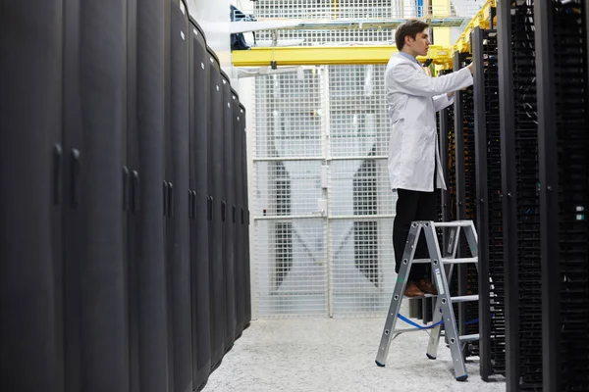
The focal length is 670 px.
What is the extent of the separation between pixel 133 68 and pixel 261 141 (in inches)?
189

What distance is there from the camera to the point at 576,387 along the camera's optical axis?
2303 mm

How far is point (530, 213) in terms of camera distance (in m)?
2.92

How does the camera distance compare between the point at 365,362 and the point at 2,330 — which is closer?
the point at 2,330

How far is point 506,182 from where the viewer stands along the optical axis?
2979mm

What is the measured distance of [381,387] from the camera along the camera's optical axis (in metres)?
3.58

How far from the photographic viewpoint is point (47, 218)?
1435 mm

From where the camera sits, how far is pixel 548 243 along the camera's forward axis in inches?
91.4

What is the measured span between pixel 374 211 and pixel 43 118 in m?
5.74

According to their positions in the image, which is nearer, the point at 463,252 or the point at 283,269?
the point at 463,252

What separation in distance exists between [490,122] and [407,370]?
1545 mm

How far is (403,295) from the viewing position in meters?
4.23

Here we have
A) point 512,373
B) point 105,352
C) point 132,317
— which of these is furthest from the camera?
point 512,373

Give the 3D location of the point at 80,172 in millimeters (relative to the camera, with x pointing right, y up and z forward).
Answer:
(-533, 58, 1670)

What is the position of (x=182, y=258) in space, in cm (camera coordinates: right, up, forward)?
(-50, -28, 299)

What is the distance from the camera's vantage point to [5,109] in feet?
4.27

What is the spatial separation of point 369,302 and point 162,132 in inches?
186

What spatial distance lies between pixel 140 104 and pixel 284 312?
16.0 ft

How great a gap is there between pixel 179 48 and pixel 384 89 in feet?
14.2

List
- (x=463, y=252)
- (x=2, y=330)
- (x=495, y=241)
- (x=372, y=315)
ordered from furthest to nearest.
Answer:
(x=372, y=315) → (x=463, y=252) → (x=495, y=241) → (x=2, y=330)

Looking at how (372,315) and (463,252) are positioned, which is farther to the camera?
(372,315)

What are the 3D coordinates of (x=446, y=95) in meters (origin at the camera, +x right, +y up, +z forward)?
(1.05, 0.70, 4.64)

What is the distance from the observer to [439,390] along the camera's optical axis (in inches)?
137
